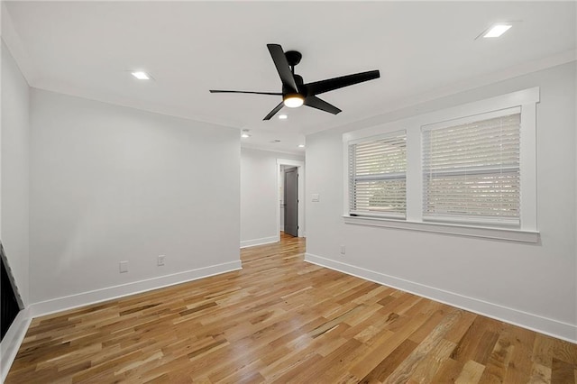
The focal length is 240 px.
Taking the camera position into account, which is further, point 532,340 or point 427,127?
point 427,127

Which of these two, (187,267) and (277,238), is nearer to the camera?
(187,267)

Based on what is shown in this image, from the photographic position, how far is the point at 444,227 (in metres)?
2.77

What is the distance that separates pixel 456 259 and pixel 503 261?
0.40 meters

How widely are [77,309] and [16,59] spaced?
254cm

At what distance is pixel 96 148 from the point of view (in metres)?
2.84

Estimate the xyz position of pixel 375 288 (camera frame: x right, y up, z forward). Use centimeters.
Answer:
(118, -131, 319)

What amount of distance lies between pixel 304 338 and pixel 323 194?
256 cm

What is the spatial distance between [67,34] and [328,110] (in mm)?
2251

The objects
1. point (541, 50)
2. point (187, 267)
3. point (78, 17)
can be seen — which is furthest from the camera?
point (187, 267)

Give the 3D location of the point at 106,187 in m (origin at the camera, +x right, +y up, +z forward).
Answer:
(-2.24, 0.06, 2.91)

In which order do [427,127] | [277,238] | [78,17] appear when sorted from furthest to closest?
[277,238]
[427,127]
[78,17]

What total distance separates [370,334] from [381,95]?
2667 mm

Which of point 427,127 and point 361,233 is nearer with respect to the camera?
point 427,127

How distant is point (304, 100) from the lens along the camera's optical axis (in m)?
2.15

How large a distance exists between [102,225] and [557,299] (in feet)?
15.7

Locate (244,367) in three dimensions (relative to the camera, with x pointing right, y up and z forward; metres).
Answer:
(-0.33, -1.31, 1.77)

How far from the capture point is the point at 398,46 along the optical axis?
6.46ft

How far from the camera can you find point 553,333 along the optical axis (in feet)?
6.96

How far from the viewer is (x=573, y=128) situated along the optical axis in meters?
2.05

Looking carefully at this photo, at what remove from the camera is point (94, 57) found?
2.11m

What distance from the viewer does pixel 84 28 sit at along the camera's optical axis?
68.4 inches

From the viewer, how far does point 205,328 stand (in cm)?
227
